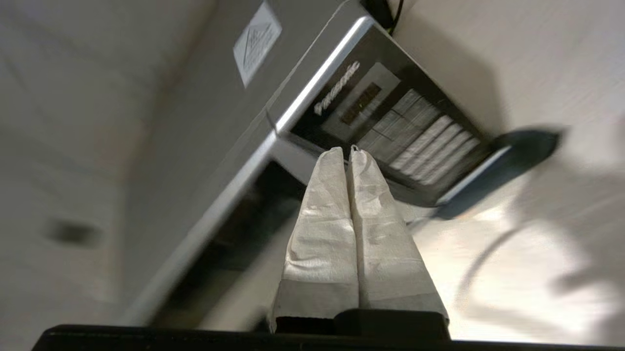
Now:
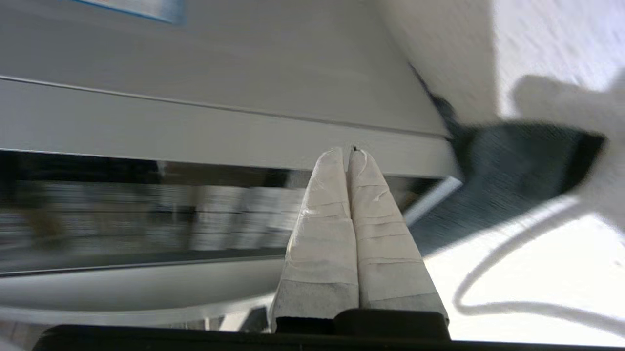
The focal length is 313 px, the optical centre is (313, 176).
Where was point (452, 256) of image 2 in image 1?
[495, 196]
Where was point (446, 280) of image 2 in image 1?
[492, 210]
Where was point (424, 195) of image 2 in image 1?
[491, 154]
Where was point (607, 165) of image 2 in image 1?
[567, 136]
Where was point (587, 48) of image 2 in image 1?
[552, 97]
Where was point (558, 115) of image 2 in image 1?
[545, 121]
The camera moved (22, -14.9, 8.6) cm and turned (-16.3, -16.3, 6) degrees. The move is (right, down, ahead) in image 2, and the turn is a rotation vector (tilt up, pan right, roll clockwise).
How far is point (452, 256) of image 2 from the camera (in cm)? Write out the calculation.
Match in image 1: (495, 196)
Lens distortion: small
Without the rotation = (495, 196) rotated by (16.3, 16.3, -6) degrees = (650, 68)
Disparity in x = 650 - 452 = 198 px
Pixels from centre = 650 - 313 = 337 px
Depth = (focal length × move right - pixels from centre × move ahead) / disparity = (313 × 22 - 337 × 8.6) / 198 = (6886 - 2898.2) / 198 = 3987.8 / 198 = 20.1 cm
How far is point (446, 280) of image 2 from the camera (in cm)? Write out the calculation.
Match in image 1: (492, 210)
Lens distortion: small
Without the rotation = (492, 210) rotated by (16.3, 16.3, -6) degrees = (642, 87)
Disparity in x = 642 - 446 = 196 px
Pixels from centre = 642 - 313 = 329 px
Depth = (focal length × move right - pixels from centre × move ahead) / disparity = (313 × 22 - 329 × 8.6) / 196 = (6886 - 2829.4) / 196 = 4056.6 / 196 = 20.7 cm
